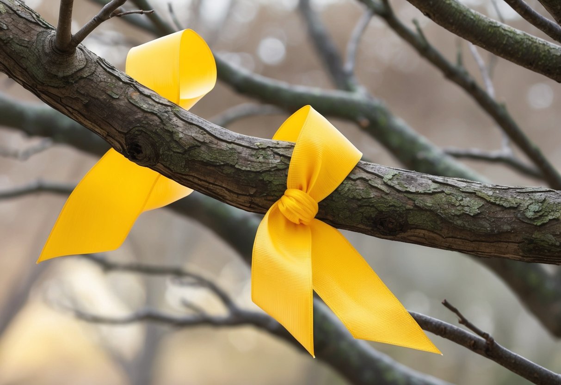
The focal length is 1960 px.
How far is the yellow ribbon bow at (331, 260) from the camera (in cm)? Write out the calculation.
Endpoints: (309, 105), (405, 347)
Physical span ≈ 17.4 cm
Span in pixels = √((405 − 309)² + (347 − 105)²) = 260 px
Distance from the camera = focal length × physical span ÷ span in pixels = 1960 × 17.4 ÷ 260 = 131.2 cm
